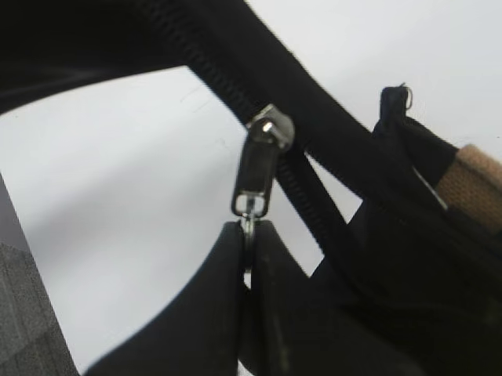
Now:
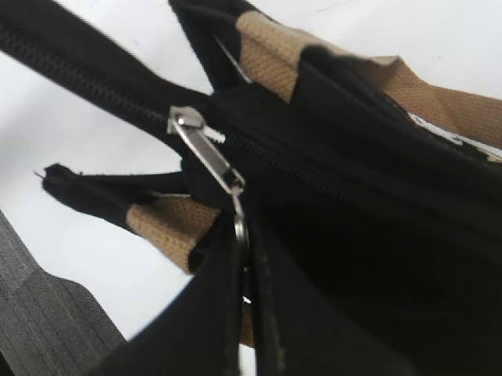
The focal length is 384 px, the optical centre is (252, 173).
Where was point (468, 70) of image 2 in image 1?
out of view
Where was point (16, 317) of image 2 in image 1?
out of view
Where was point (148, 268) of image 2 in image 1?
out of view
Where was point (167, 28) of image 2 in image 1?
hidden
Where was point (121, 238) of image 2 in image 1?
hidden
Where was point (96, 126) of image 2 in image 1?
[173, 211]
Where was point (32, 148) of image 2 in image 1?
[100, 223]
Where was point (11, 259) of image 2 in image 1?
[6, 326]
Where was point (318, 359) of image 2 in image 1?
on the gripper
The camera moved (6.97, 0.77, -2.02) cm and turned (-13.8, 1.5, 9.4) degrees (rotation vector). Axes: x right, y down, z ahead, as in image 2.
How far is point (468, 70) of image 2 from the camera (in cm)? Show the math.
In image 1: out of view, so can't triangulate
Estimated depth ~ 28.9 cm
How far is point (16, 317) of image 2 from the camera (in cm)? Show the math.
In image 1: out of view, so can't triangulate
Estimated depth ~ 116.9 cm
